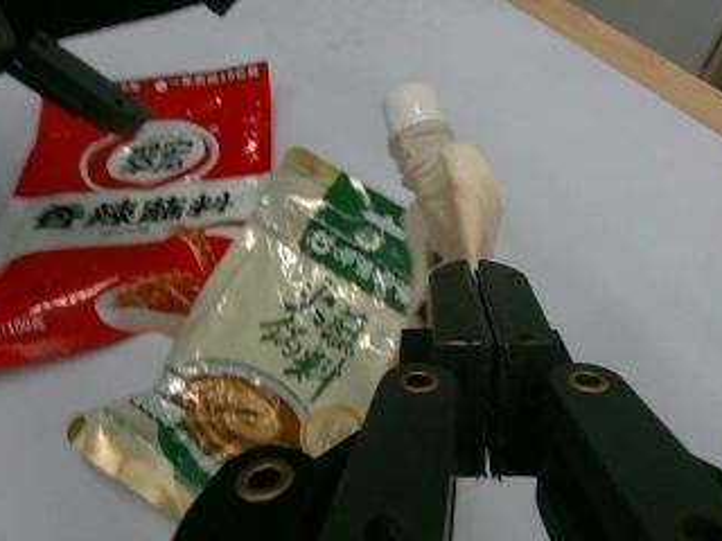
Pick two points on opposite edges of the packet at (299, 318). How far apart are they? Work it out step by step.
True size ≈ 17.2 cm
Edge pixels: (153, 502), (391, 204)
Size in pixels = sqrt((391 - 153)^2 + (502 - 204)^2) = 381 px
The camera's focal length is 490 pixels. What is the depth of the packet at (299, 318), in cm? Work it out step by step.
Depth = focal length * true size / size in pixels = 490 * 17.2 / 381 = 22.1 cm
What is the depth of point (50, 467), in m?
0.215
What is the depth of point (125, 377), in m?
0.241
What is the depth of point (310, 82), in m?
0.384
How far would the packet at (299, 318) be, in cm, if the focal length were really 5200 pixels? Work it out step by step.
Depth = focal length * true size / size in pixels = 5200 * 17.2 / 381 = 234.8 cm
